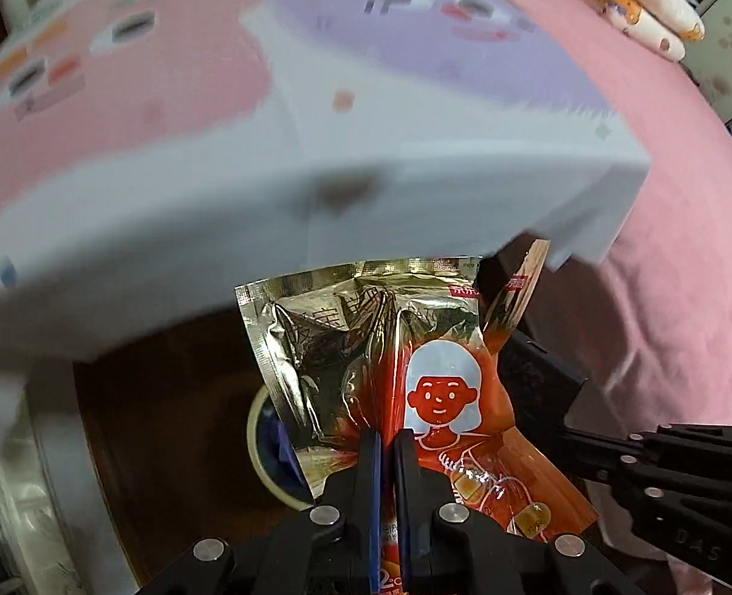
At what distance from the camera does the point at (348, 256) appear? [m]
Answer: 0.254 meters
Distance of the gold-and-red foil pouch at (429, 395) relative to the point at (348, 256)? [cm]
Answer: 14.0 centimeters
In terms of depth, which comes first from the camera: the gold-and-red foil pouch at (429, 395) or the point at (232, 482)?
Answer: The gold-and-red foil pouch at (429, 395)
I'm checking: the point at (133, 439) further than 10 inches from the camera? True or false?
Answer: True
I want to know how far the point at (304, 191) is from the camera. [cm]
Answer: 18.1 centimeters
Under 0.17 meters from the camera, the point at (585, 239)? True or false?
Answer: False
